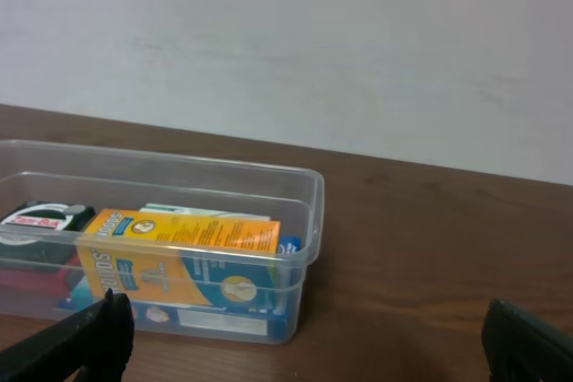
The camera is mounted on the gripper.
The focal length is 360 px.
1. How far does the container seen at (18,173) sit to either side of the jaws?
left: 11.1 inches
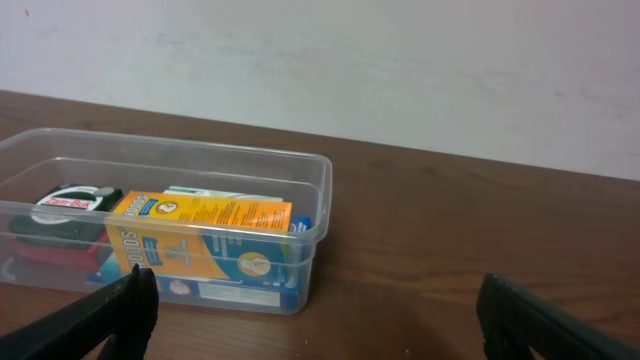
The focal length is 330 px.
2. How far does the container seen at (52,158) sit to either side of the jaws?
left: 11.0 inches
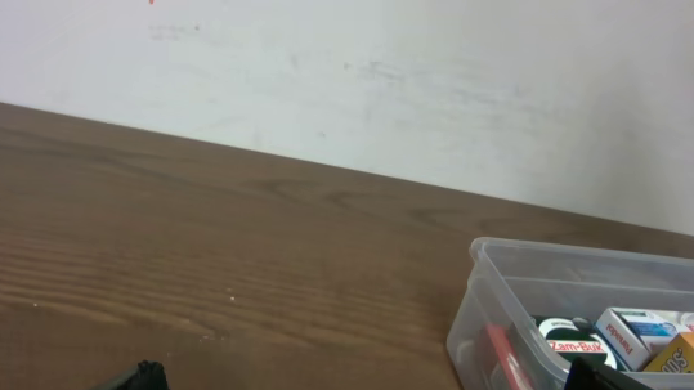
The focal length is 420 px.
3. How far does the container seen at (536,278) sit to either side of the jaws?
right: 5.8 inches
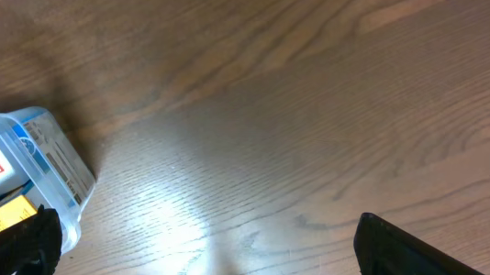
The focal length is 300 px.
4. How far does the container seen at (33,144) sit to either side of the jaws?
left: 5.8 inches
